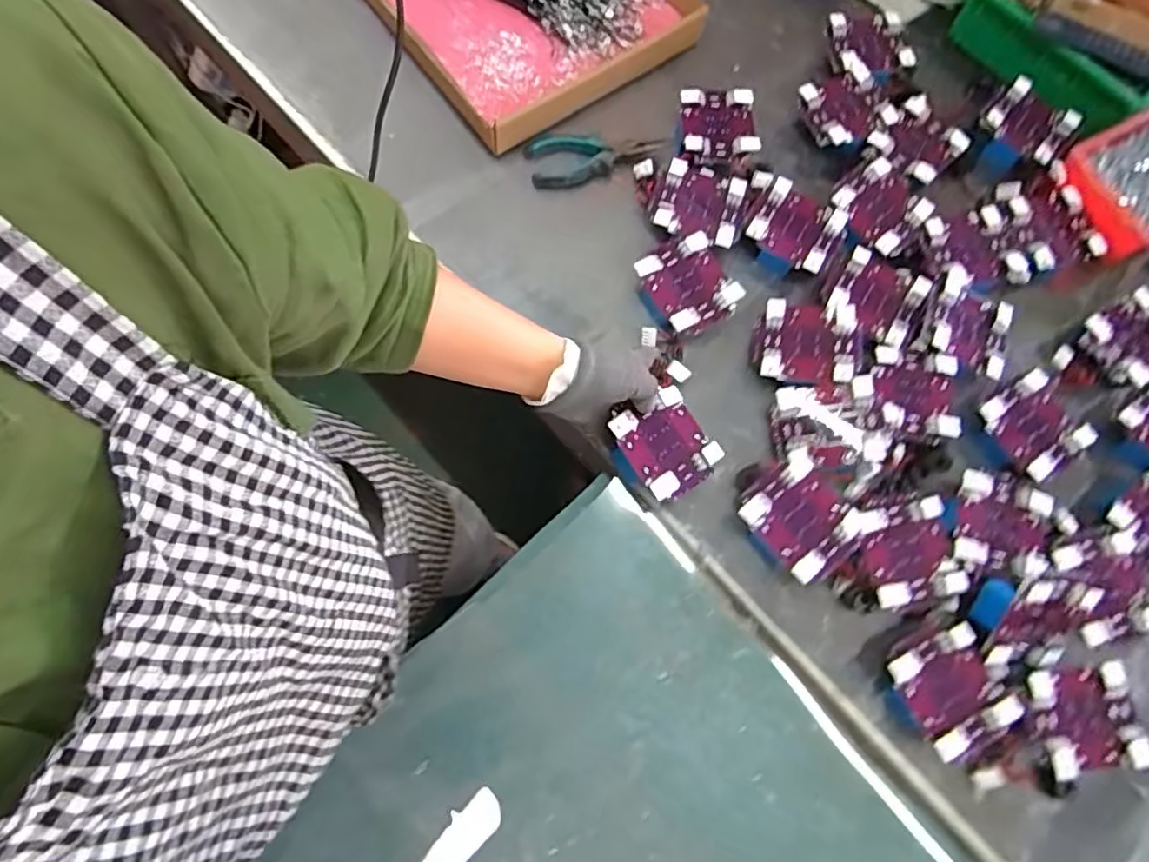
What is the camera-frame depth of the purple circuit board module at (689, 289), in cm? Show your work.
Opposite edges: (661, 243), (715, 322)
True size across the view ~ 9.9 cm
Size in pixels = sqrt((715 - 661)**2 + (322 - 243)**2) = 96 px
Focal length ~ 610 px
Distance = focal length * true size / size in pixels = 610 * 9.9 / 96 = 62.9 cm
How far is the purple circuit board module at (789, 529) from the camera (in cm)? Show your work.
Opposite edges: (755, 481), (846, 557)
True size across the view ~ 11.1 cm
Size in pixels = sqrt((846 - 755)**2 + (557 - 481)**2) = 119 px
Distance = focal length * true size / size in pixels = 610 * 11.1 / 119 = 56.9 cm
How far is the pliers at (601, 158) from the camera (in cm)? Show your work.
Opposite edges: (522, 150), (656, 150)
True size across the view ~ 15.1 cm
Size in pixels = 656 - 522 = 134 px
Distance = focal length * true size / size in pixels = 610 * 15.1 / 134 = 68.7 cm
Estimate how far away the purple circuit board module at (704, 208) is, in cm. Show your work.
Opposite edges: (654, 190), (741, 218)
True size across the view ~ 10.0 cm
Size in pixels = sqrt((741 - 654)**2 + (218 - 190)**2) = 91 px
Distance = focal length * true size / size in pixels = 610 * 10.0 / 91 = 67.0 cm
